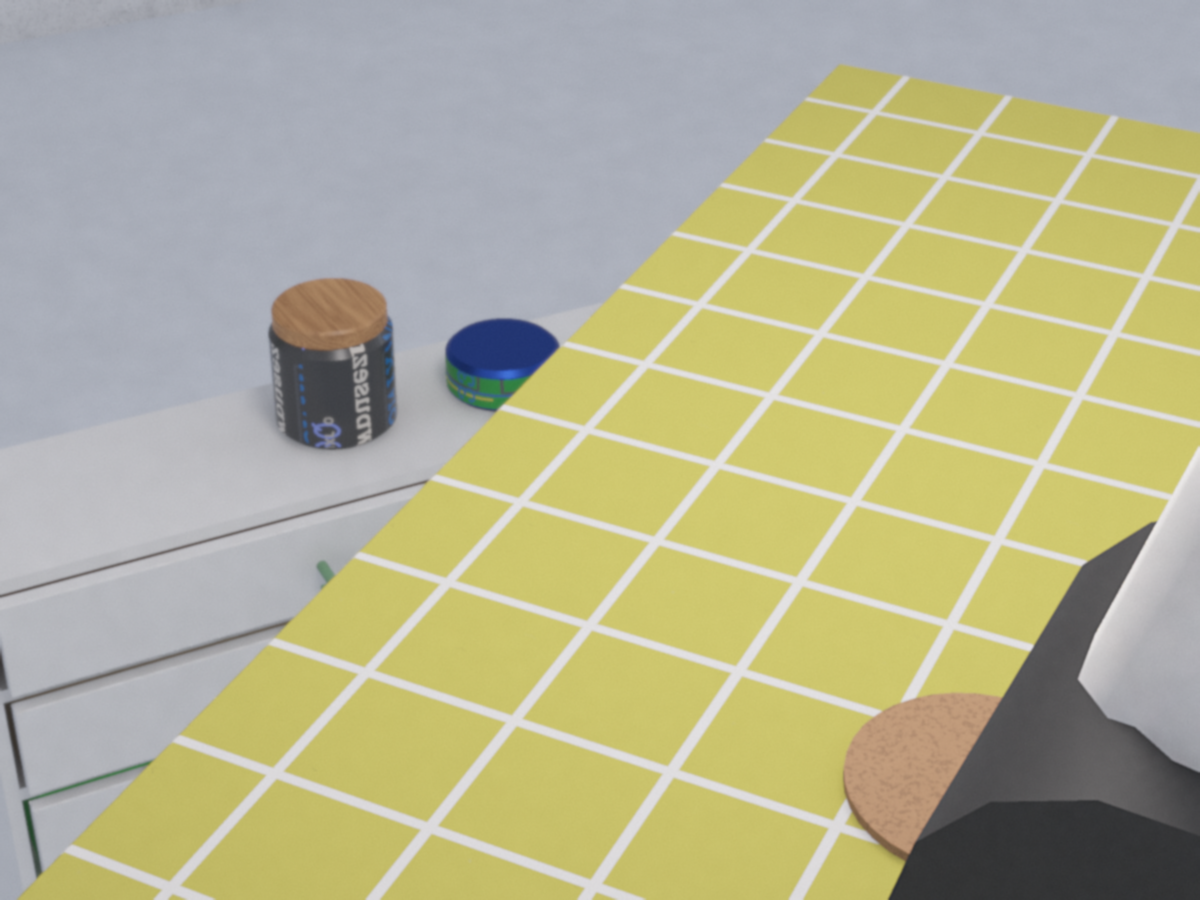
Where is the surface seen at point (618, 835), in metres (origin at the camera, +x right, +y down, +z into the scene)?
(0.006, 0.122, 0.680)

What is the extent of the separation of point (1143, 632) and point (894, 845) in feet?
0.78

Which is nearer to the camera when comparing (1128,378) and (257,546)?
(1128,378)

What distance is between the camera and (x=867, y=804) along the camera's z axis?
2.255 feet

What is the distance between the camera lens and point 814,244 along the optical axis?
1016 millimetres

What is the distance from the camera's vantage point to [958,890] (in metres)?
0.47

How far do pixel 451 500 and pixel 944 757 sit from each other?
0.753ft

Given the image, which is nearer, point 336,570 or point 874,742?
point 874,742

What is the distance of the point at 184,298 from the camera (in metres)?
2.61

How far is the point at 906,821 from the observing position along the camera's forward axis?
26.80 inches

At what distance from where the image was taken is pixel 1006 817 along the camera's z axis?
17.67 inches

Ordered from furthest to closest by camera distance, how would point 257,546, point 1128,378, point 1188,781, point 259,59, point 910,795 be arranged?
1. point 259,59
2. point 257,546
3. point 1128,378
4. point 910,795
5. point 1188,781

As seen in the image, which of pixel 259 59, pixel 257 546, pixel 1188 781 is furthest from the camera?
pixel 259 59

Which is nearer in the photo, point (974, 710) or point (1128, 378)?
point (974, 710)

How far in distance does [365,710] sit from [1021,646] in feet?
0.76

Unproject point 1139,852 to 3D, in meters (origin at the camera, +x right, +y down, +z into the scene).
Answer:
(0.110, 0.082, 0.436)

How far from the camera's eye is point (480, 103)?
3.10 m

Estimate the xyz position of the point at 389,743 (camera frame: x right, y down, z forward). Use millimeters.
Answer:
(-70, 98, 716)

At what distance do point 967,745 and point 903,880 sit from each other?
0.805ft

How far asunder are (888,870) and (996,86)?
2.63 meters

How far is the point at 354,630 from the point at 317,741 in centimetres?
6.0

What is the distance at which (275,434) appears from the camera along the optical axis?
153.6 centimetres

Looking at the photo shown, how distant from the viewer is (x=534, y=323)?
5.256ft
